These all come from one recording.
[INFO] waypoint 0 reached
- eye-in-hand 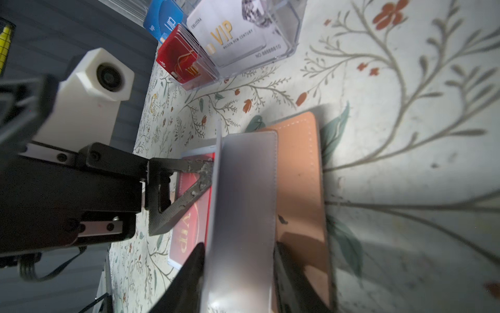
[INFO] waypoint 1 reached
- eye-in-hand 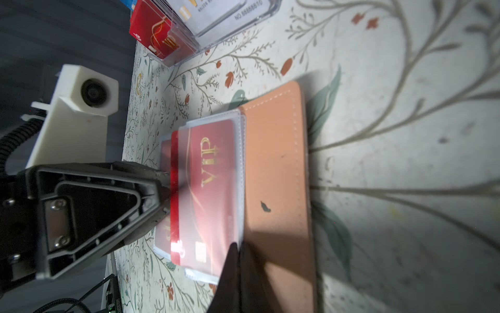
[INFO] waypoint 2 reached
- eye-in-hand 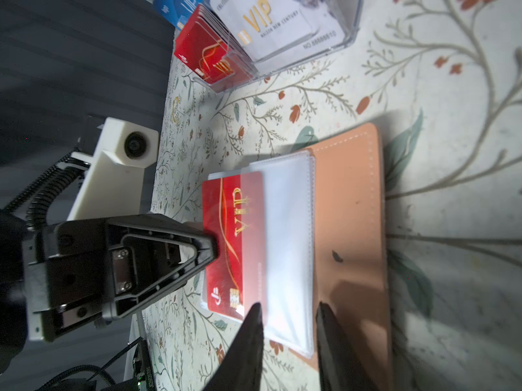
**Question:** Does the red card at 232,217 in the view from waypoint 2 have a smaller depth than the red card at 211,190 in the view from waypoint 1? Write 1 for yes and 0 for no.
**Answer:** 0

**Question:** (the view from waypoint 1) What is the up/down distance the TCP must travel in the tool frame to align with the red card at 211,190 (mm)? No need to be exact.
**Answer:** up: 21 millimetres

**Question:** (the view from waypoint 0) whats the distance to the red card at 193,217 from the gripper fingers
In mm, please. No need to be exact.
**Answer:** approximately 63 millimetres

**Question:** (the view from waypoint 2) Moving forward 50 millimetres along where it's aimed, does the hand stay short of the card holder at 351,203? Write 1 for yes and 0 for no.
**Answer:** 0

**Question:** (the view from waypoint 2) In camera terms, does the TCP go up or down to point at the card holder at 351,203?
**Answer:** up

